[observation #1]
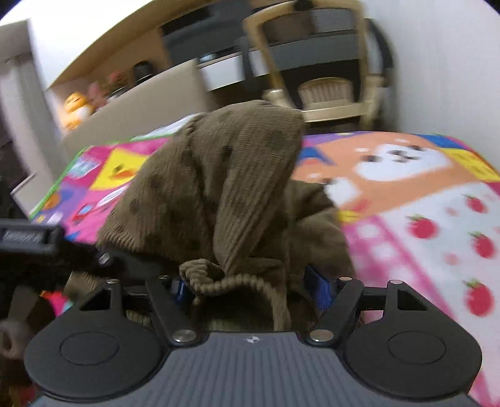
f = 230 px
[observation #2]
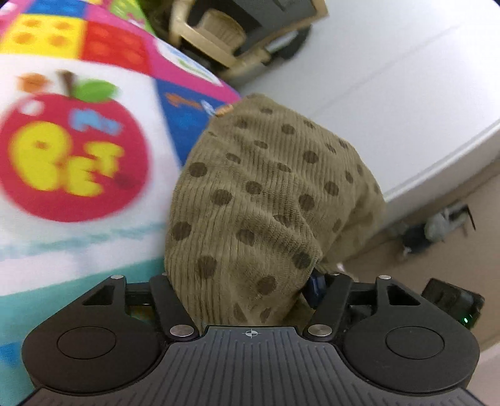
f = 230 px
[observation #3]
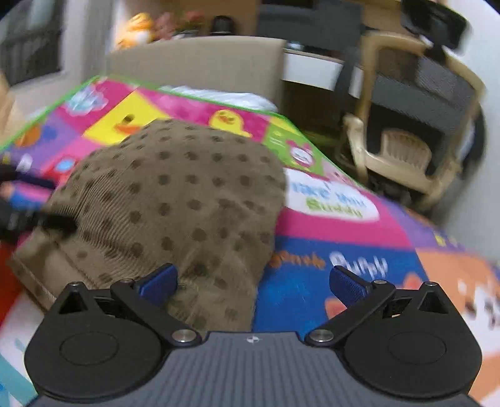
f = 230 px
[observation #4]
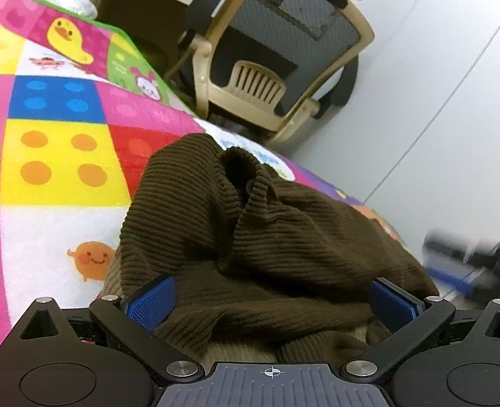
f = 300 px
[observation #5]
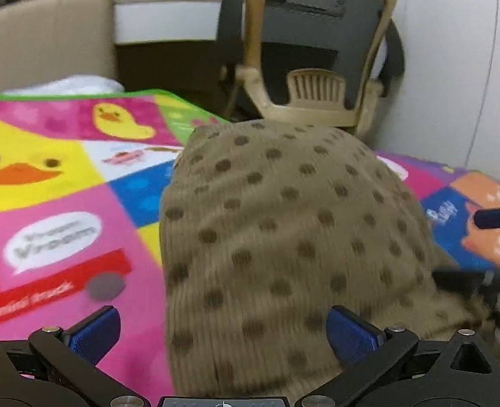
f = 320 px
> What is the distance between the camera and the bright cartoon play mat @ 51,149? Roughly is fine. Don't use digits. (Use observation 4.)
eighteen centimetres
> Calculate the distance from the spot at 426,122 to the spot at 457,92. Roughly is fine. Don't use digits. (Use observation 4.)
thirteen centimetres
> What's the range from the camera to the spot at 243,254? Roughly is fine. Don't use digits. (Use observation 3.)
sixteen centimetres
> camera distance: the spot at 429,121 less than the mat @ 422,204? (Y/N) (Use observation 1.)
N
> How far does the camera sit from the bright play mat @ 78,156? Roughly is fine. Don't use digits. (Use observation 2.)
eleven centimetres
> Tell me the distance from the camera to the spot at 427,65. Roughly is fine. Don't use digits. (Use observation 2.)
forty-seven centimetres
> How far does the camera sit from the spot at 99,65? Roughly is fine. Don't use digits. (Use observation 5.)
ninety-five centimetres
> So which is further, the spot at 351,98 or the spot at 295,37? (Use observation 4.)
the spot at 351,98
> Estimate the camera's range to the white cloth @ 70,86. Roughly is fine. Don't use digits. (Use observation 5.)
eighty-one centimetres
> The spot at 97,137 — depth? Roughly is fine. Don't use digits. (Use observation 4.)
twenty-two centimetres
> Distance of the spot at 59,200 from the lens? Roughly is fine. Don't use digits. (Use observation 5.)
twenty-six centimetres
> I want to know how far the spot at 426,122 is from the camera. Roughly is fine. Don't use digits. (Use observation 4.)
seventy centimetres
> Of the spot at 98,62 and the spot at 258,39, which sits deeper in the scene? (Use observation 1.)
the spot at 98,62
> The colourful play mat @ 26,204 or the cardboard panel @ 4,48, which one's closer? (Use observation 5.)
the colourful play mat
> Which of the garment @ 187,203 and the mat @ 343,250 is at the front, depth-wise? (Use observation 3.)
the garment
